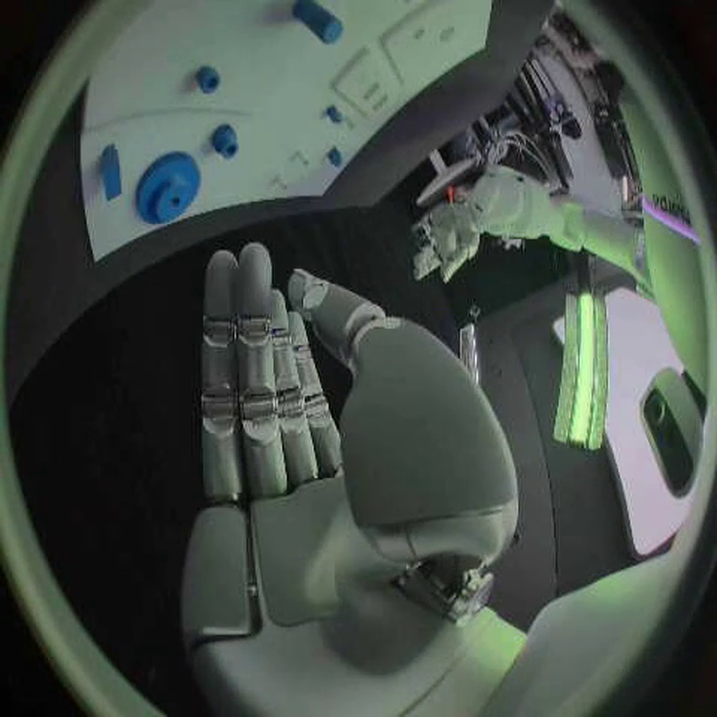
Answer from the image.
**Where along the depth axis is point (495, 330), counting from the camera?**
234.1cm

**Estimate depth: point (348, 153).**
28.3cm

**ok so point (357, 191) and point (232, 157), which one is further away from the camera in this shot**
point (357, 191)

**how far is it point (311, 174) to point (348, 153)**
7.7cm

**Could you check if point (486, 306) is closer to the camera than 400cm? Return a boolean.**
true

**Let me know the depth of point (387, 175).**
51.0cm

